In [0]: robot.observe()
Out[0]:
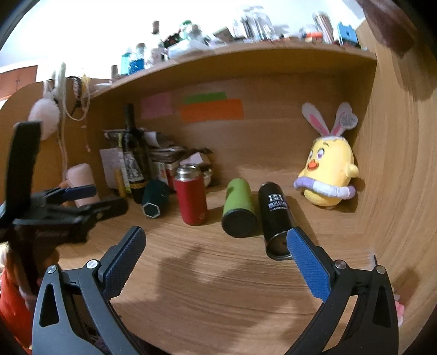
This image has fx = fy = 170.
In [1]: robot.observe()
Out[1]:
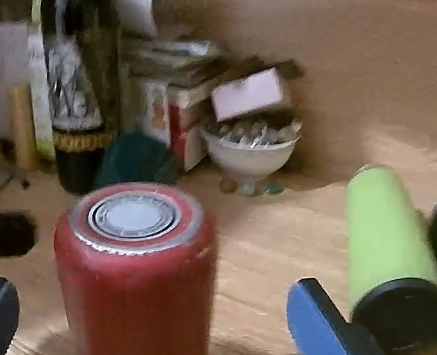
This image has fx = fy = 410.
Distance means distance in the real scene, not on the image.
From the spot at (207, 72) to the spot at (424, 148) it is 26 cm.
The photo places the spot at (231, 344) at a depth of 25 cm.
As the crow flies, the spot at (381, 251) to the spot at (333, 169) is 25 cm.
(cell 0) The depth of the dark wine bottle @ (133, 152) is 42 cm.
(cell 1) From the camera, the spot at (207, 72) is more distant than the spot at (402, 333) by 19 cm.
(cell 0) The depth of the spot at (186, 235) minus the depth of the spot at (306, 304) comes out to 18 cm.
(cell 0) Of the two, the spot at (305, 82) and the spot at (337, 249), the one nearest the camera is the spot at (337, 249).
